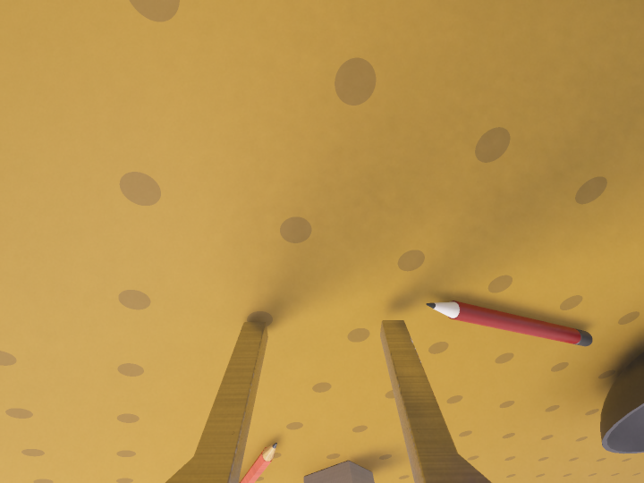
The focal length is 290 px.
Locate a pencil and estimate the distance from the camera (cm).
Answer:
(259, 464), 20.0 cm

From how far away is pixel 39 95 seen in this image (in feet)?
0.226

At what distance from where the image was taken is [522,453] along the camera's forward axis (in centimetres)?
28.3

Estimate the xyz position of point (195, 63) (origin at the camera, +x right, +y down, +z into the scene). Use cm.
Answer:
(-3.1, -4.3, 6.9)

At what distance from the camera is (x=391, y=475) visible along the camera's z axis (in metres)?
0.274

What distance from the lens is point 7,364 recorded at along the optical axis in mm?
122

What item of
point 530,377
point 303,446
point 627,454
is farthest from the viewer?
point 627,454

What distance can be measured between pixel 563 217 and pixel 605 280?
0.057 m

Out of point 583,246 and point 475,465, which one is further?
point 475,465

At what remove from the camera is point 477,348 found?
15.9 centimetres

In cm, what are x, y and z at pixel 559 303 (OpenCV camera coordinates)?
(11.9, 3.1, 14.3)

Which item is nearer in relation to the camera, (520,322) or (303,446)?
(520,322)

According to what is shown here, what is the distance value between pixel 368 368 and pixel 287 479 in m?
0.172

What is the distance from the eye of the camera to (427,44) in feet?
0.237

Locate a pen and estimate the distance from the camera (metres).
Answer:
(512, 322), 0.135 metres

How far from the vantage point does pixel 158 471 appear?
0.676ft

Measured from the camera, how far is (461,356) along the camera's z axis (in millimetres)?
162

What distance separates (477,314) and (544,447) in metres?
0.270

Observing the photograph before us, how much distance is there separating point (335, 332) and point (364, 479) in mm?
192
